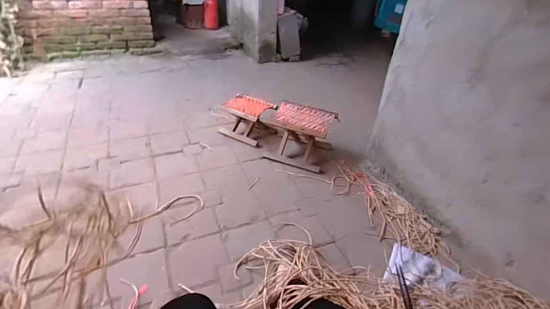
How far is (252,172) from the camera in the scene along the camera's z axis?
1.545 meters

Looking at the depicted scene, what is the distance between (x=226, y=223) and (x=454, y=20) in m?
1.149

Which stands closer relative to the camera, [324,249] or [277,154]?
[324,249]

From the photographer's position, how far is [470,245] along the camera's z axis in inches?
47.49

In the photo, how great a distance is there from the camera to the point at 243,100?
1816mm

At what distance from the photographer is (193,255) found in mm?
1117

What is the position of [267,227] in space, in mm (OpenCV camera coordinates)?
(-31, 299, 1225)

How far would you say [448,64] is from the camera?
1.116 metres

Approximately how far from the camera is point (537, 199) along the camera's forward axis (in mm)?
962

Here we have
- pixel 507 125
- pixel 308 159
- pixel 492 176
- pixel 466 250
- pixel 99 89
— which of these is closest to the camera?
pixel 507 125

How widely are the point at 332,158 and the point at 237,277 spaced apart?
0.938 m

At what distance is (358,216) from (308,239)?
334 millimetres

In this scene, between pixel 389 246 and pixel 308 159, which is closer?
pixel 389 246

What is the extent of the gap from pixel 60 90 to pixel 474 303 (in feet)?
9.117

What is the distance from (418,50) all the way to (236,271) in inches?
43.72

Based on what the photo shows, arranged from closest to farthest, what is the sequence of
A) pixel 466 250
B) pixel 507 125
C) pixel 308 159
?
pixel 507 125 < pixel 466 250 < pixel 308 159

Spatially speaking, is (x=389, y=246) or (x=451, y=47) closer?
(x=451, y=47)

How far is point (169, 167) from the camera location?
155.2cm

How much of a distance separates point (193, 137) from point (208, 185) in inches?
18.28

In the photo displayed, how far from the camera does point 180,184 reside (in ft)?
4.758

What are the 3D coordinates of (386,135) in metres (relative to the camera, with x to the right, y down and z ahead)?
(0.546, -0.091, 1.468)

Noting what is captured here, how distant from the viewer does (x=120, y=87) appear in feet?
7.898

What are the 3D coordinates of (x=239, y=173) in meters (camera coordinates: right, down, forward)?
(-0.183, 0.098, 1.542)
